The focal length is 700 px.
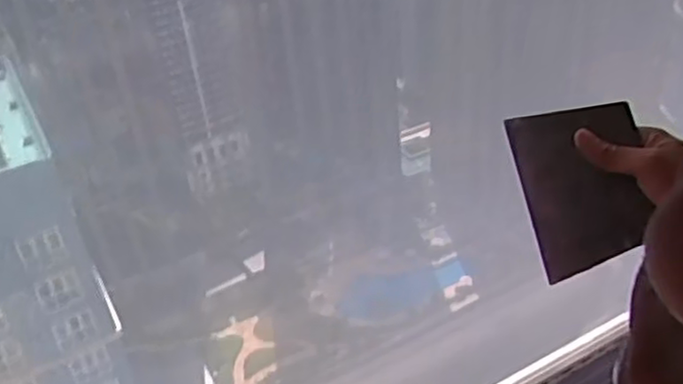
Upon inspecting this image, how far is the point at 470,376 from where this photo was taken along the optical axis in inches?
55.31

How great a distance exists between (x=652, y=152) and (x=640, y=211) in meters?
0.048

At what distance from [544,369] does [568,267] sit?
873 mm

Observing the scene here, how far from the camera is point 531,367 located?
1378 mm

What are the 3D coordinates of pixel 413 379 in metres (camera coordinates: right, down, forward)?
(0.145, 0.376, 1.415)

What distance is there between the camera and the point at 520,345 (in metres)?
1.415

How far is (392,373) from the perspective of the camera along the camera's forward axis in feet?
4.649

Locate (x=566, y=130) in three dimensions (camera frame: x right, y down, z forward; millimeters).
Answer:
(185, -50, 577)

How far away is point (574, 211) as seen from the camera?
1.857 ft

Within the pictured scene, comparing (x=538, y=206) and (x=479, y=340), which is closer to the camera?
(x=538, y=206)

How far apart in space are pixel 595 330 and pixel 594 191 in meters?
0.923

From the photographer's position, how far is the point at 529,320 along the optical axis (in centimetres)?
143.1

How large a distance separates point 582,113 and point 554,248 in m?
0.112

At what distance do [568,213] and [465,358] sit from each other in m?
0.913

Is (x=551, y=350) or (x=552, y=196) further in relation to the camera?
(x=551, y=350)

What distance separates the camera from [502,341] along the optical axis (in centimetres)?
142.3

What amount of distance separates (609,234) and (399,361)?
3.059 ft

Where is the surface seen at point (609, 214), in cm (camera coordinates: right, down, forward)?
(21.1, 1.8, 55.6)

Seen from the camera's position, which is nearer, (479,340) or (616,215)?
(616,215)

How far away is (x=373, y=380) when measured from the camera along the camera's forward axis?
4.601 ft

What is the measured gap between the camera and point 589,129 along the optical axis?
0.562m
